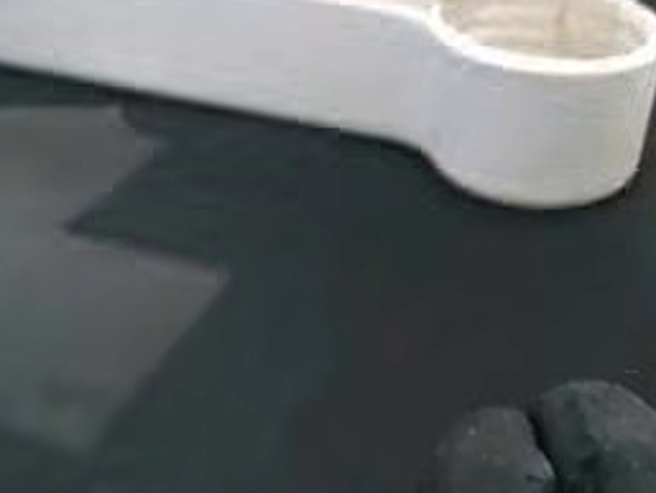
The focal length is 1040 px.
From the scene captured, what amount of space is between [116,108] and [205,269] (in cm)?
8.2

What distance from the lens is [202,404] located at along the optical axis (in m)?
0.221

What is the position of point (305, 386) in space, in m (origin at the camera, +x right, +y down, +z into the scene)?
(-0.005, 0.030, 0.222)

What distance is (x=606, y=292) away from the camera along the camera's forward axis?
24.0 cm

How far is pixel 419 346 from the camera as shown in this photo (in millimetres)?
230

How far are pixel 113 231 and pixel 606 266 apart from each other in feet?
0.401

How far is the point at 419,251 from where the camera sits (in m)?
0.256

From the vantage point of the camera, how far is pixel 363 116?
0.938 feet

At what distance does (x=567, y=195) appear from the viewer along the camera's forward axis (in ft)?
0.857

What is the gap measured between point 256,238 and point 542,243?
0.231ft

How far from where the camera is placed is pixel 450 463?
0.078m

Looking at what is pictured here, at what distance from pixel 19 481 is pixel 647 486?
162 mm

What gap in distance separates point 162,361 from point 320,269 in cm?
4.4

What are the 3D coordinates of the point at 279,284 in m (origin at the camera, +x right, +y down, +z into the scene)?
(-0.011, 0.010, 0.250)

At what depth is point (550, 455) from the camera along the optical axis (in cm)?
7.7

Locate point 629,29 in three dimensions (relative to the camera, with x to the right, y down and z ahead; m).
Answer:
(0.076, -0.055, 0.262)

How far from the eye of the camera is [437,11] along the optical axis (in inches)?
10.36
